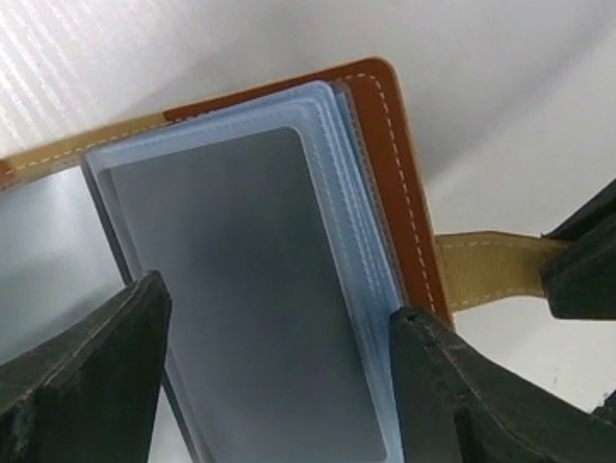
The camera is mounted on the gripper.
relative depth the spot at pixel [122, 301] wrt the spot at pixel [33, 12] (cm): -2.3
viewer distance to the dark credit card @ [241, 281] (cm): 15.7
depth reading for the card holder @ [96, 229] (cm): 16.6
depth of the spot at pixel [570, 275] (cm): 13.7
